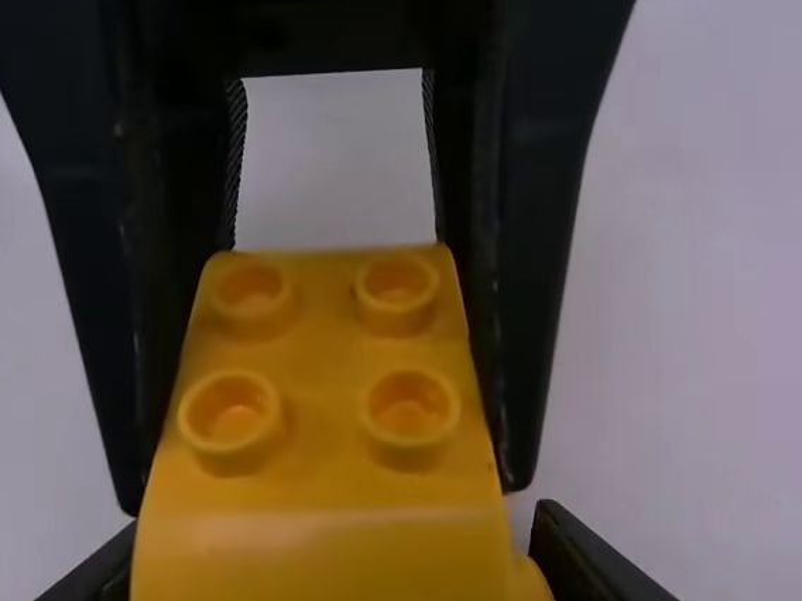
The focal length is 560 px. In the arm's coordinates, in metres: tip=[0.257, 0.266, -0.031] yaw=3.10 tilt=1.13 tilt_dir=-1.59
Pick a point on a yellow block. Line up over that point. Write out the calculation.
Yellow block: at (324, 526)
Spot straight below the gripper: (356, 538)
Error right in the picture ≈ 0.000 m
Error up in the picture ≈ -0.015 m, after correcting for the viewing angle (in raw pixels, the point is above the landing spot)
Picture right, in the arm's axes = (cos(yaw), sin(yaw)) = (cos(3.10), sin(3.10)) = (-0.999, 0.042)
Picture up, in the arm's axes = (-sin(yaw), cos(yaw)) = (-0.042, -0.999)
Move = error right · picture right + error up · picture up = 0.000 · (-0.999, 0.042) + (-0.015) · (-0.042, -0.999) = (0.001, 0.015) m
New position = tip + move = (0.257, 0.266) + (0.001, 0.015) = (0.258, 0.281) m
Distance to move = √(0.001² + 0.015²) = 0.015 m
Lined up before the move (within 0.02 m)? 0.015 < 0.02, so yes
